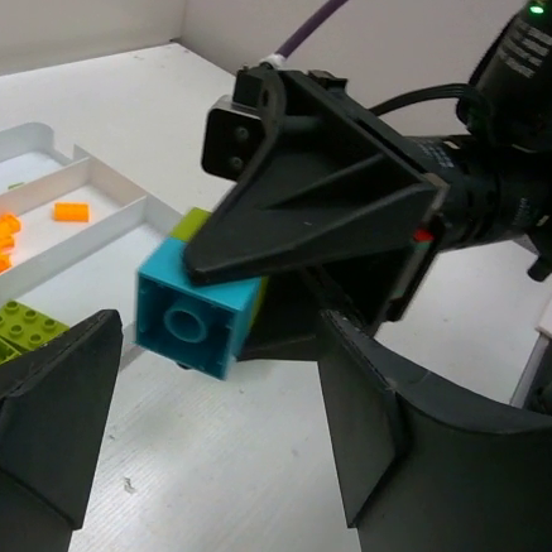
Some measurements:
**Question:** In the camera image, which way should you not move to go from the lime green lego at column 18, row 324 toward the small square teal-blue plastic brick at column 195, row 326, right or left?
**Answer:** left

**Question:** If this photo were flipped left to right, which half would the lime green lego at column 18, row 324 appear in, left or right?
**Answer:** right

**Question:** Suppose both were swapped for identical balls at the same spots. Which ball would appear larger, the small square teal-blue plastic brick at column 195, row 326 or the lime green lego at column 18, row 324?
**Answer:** the small square teal-blue plastic brick

